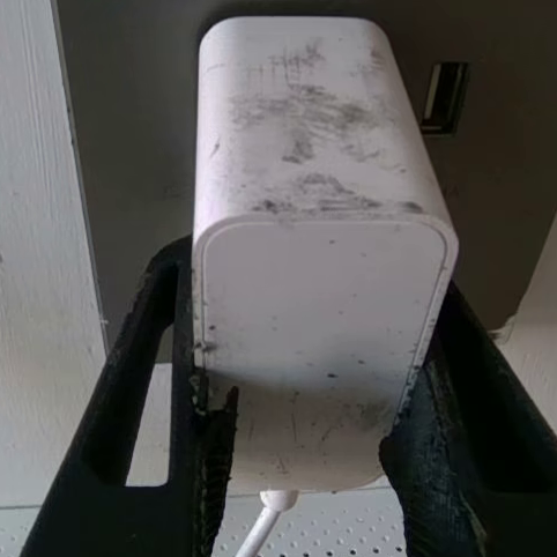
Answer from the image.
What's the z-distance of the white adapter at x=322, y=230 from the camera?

The camera is 8.2cm from the white adapter at x=322, y=230.

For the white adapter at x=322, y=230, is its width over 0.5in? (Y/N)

Y

